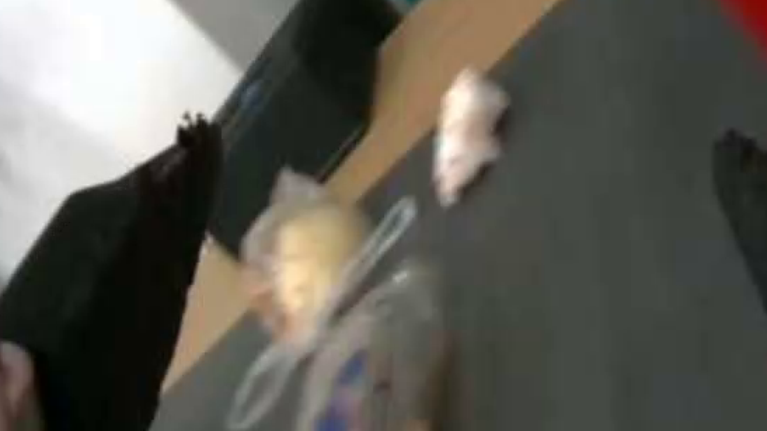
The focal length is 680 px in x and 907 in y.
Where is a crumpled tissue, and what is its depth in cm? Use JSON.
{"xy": [470, 127], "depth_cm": 43.1}
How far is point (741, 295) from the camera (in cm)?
25.2
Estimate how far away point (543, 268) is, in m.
0.348
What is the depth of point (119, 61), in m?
0.825
